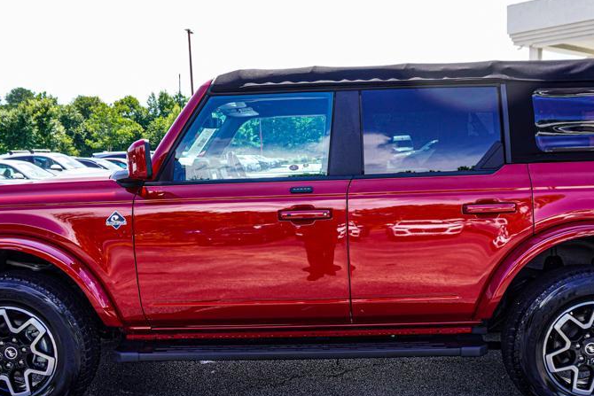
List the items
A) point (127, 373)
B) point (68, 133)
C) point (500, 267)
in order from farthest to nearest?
point (68, 133) → point (127, 373) → point (500, 267)

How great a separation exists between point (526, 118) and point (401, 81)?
72cm

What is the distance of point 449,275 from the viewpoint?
349cm

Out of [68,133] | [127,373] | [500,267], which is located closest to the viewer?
[500,267]

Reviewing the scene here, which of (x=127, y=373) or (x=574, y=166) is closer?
(x=574, y=166)

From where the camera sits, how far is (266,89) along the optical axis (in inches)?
146

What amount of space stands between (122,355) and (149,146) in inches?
45.2

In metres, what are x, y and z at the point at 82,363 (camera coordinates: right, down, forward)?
(-1.17, 0.91, 3.56)

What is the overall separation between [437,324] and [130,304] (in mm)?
1719

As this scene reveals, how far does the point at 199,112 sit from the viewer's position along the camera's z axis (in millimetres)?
3712

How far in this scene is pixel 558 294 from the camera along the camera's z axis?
3.40 metres

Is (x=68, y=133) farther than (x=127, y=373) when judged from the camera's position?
Yes

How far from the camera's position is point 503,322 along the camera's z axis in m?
3.73

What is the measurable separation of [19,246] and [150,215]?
2.44ft

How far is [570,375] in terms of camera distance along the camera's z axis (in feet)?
11.4

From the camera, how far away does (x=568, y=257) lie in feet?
12.6

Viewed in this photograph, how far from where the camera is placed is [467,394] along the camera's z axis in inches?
154

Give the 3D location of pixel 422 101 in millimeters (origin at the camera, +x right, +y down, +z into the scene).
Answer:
(696, -534, 3667)

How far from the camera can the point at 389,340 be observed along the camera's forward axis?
12.0 feet

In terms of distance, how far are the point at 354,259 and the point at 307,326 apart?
1.64ft

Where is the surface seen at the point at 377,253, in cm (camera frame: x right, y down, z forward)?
(43, 30, 348)

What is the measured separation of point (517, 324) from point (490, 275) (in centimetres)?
29

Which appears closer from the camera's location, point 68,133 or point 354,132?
point 354,132
